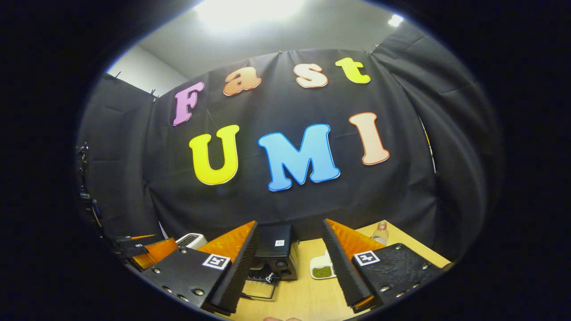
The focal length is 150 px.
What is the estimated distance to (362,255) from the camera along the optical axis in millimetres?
63

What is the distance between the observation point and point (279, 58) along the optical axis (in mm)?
756

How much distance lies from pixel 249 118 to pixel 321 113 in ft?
1.242

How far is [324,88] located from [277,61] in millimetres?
426

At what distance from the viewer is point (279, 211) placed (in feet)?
2.179

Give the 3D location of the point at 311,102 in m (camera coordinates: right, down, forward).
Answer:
(0.132, -0.371, 0.694)

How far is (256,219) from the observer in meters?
0.666

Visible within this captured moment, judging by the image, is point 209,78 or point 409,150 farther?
point 209,78

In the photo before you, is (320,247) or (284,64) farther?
(284,64)

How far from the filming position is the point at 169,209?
602mm

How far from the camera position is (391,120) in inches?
25.51

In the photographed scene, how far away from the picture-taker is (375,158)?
0.636 m

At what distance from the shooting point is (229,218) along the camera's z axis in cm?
66.1

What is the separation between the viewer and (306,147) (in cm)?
66.8

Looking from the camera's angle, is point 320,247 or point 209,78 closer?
point 320,247

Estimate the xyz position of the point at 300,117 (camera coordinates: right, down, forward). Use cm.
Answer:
(7.1, -27.0, 68.9)

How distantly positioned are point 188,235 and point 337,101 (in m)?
1.161

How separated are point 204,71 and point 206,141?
4.382 feet

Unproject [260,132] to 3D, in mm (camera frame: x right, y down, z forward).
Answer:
(-129, -178, 693)

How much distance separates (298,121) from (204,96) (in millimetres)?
658

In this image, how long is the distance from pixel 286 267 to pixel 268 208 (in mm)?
370
